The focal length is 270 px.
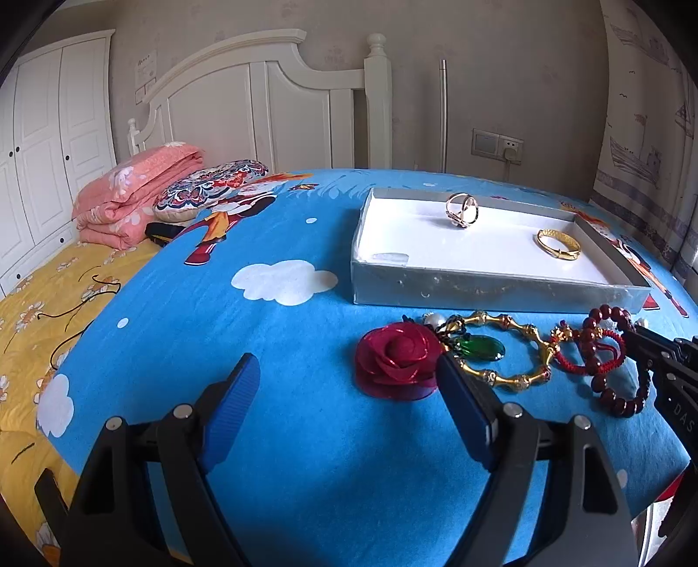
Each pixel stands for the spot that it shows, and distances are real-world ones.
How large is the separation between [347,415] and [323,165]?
0.896 m

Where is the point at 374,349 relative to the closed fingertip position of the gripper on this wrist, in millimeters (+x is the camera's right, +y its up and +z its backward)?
(13, 5, 3)

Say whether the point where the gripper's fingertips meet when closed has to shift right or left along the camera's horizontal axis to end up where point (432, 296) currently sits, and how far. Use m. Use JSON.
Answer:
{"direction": "right", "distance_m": 0.055}

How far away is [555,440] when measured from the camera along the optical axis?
0.181ft

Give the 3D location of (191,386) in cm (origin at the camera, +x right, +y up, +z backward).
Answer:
(-9.0, -5.7, -12.8)

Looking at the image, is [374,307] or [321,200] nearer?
[374,307]

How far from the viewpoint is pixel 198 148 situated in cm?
93.9

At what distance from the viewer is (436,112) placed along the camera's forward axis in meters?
0.684

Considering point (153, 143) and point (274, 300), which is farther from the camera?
point (153, 143)

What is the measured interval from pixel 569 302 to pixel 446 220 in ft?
0.551

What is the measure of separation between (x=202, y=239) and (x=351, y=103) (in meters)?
0.698

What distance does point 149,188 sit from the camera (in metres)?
0.752

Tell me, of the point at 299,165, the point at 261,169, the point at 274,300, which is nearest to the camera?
the point at 274,300

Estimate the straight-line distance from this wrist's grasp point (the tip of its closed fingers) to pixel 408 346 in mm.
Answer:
30

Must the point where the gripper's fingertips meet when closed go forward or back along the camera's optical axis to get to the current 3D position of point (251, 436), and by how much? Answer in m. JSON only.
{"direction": "back", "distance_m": 0.022}

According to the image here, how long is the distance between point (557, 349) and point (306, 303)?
174 mm

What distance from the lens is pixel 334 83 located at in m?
0.684

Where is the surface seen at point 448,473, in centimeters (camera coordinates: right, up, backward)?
(4.3, -8.0, -9.0)

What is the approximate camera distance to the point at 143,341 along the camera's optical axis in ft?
0.507

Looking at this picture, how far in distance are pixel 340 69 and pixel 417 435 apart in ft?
3.234

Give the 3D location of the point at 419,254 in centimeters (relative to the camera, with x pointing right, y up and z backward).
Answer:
(6.2, 2.9, -22.9)

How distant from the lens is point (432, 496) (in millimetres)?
82

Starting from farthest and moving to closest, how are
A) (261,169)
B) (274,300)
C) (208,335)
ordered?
(261,169), (274,300), (208,335)

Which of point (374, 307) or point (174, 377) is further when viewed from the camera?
point (374, 307)

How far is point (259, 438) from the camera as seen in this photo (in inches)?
4.24

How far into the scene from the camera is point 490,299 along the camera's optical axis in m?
0.163

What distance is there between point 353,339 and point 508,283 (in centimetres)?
10.5
